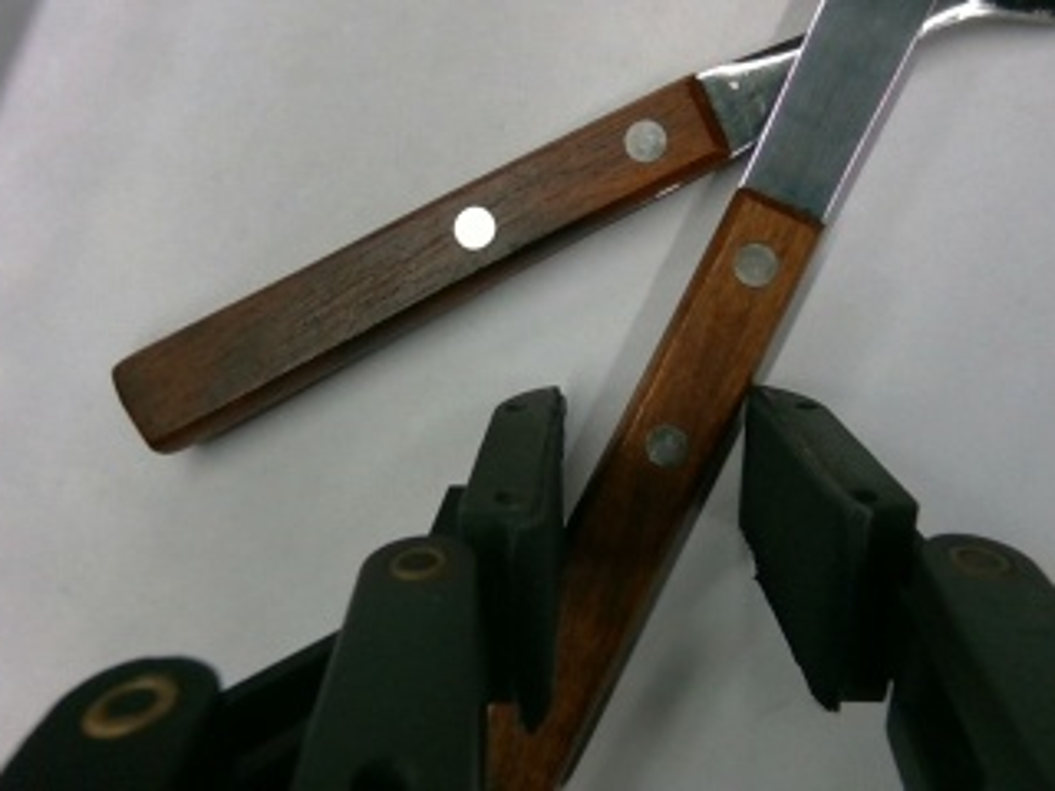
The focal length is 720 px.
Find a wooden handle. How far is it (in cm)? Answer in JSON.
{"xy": [255, 354], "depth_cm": 10.7}
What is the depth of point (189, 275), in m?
0.12
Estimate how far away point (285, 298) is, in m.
0.11
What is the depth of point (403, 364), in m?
0.11
